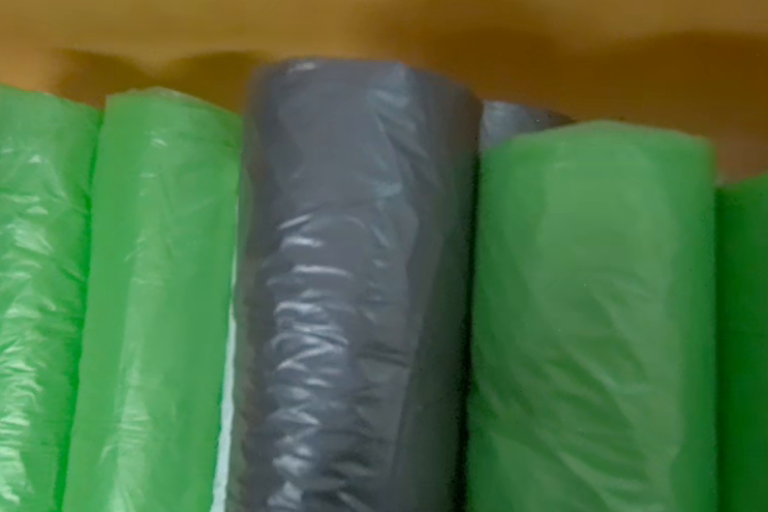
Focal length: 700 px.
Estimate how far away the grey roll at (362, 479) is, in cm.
12.6
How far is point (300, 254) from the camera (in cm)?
11.9
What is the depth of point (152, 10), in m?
0.188
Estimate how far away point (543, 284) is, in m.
0.114
